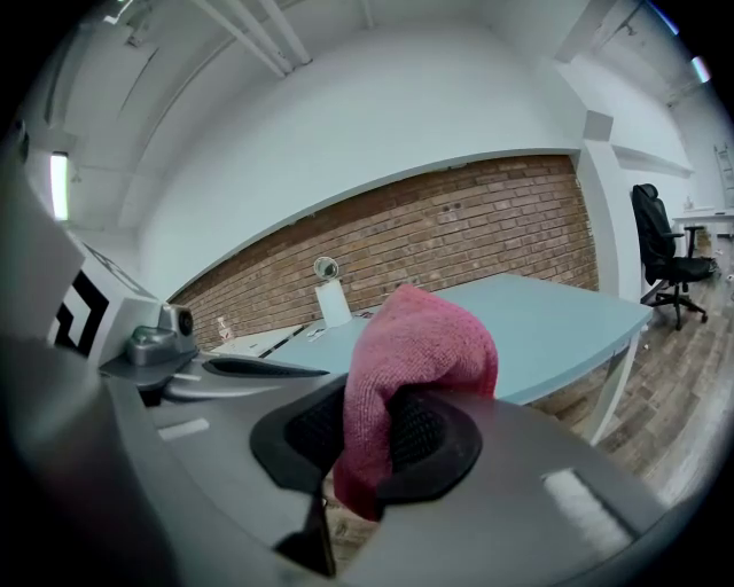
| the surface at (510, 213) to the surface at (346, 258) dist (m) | 1.03 |
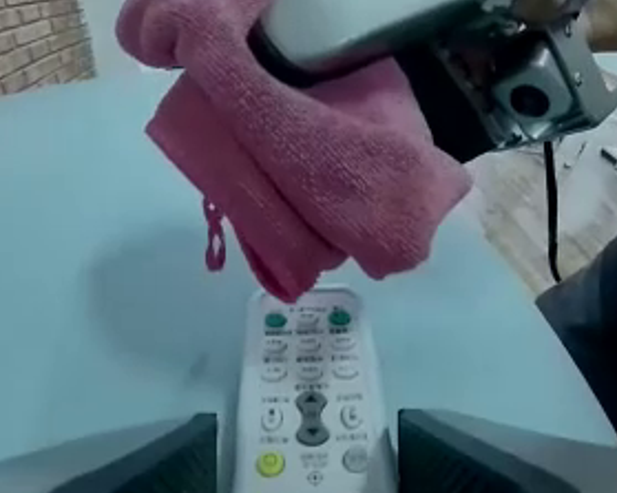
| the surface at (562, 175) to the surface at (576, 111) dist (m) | 2.48 |
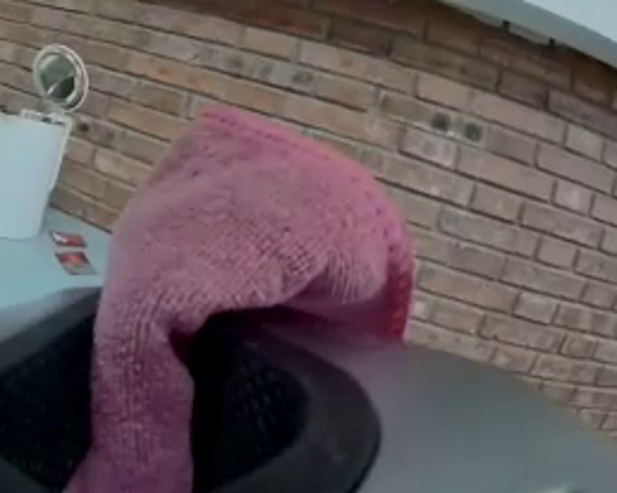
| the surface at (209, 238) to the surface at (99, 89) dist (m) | 0.76 |
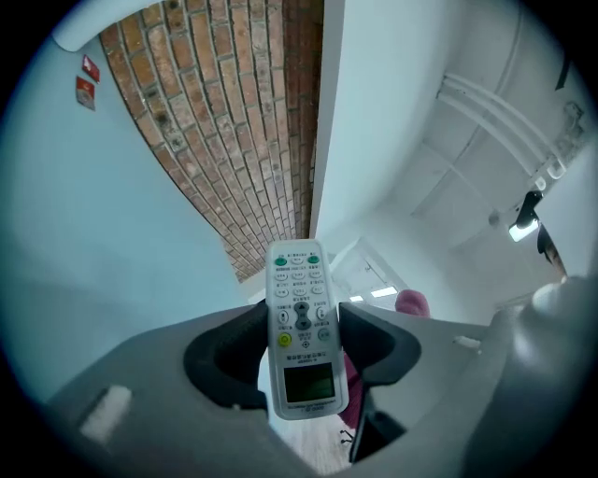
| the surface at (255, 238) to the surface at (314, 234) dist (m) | 0.59 |
